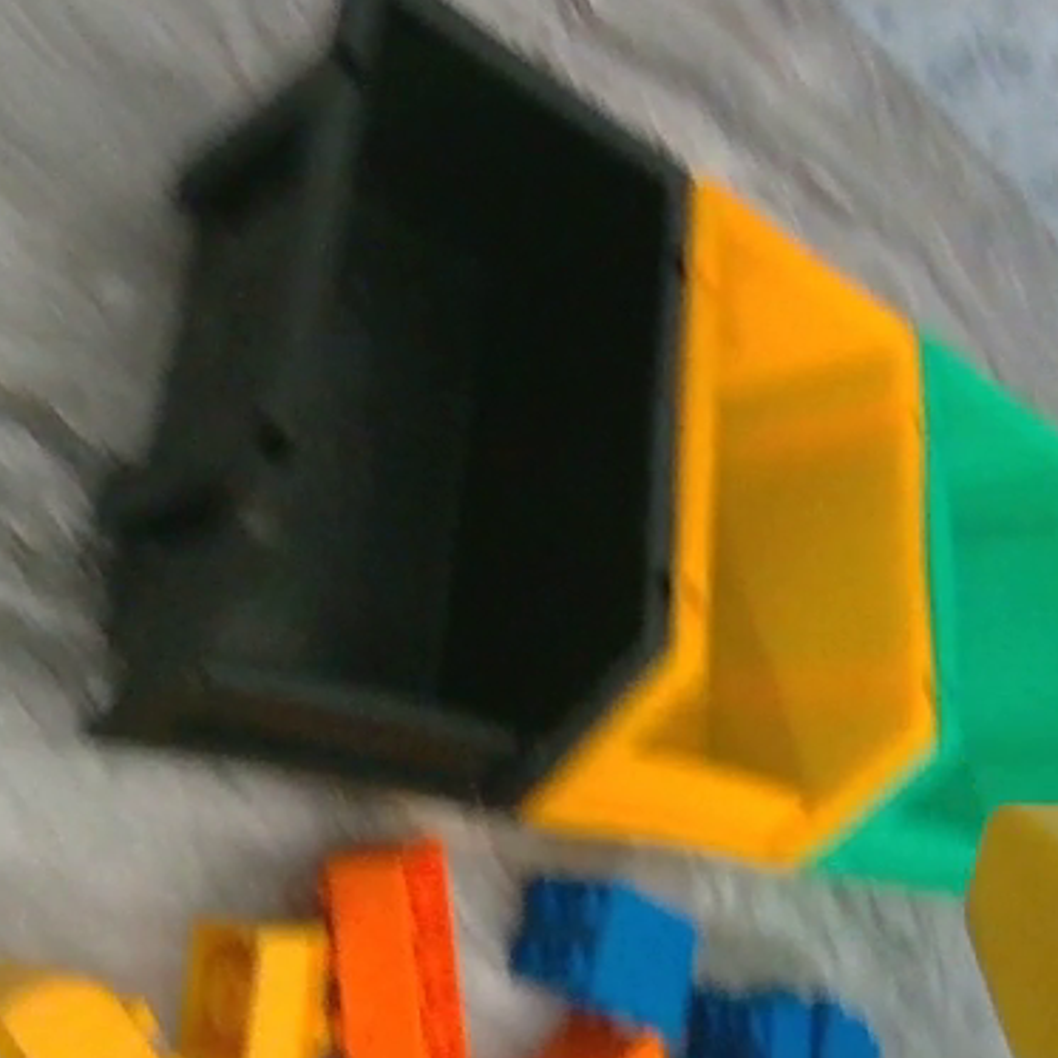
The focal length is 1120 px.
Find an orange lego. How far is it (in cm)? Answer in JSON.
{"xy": [256, 985], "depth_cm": 23.7}
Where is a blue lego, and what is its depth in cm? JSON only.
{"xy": [597, 943], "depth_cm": 30.0}
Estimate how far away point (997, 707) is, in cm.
44.2
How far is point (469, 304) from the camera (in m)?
0.35
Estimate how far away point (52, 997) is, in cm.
21.0
